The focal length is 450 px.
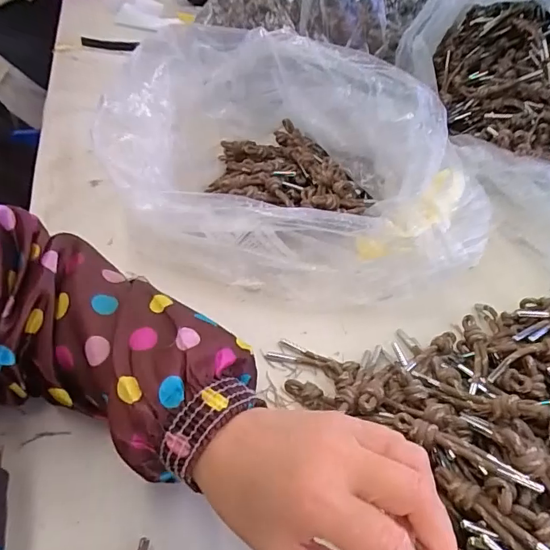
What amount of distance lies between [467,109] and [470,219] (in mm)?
314

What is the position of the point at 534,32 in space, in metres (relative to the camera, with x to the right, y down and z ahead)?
(0.350, -0.327, 0.595)

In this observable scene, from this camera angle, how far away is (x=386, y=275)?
1.327 feet

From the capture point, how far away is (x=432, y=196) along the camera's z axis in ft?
1.260

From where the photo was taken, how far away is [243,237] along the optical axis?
0.435 metres

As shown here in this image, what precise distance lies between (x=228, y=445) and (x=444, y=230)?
0.814ft

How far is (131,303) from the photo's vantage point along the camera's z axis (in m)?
0.305

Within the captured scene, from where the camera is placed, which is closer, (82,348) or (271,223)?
(82,348)

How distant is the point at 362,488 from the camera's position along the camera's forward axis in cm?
19.1

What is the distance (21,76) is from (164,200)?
1.375 metres

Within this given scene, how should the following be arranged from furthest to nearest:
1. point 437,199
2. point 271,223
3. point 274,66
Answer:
point 274,66, point 271,223, point 437,199

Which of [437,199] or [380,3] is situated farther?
[380,3]

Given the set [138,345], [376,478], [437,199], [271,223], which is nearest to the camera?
[376,478]

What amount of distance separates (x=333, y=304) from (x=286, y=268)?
0.055 m

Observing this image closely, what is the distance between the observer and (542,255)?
0.492m

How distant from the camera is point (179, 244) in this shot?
17.47 inches

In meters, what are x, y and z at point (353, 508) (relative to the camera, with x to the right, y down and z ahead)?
(0.033, 0.096, 0.183)

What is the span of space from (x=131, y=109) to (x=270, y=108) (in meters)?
0.178

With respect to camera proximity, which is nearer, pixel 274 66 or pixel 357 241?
pixel 357 241

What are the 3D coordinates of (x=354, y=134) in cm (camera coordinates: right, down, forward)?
(9.2, -16.1, 51.8)

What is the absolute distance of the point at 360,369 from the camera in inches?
13.89

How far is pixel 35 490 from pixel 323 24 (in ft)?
2.089

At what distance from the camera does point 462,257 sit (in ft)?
1.295
